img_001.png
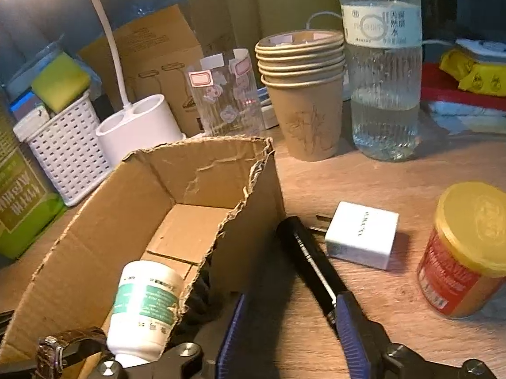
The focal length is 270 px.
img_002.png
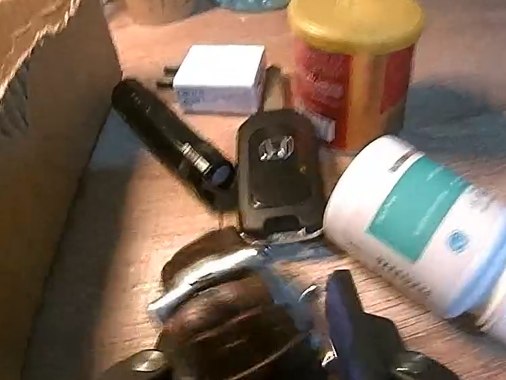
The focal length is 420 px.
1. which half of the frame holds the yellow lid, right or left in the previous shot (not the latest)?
Right.
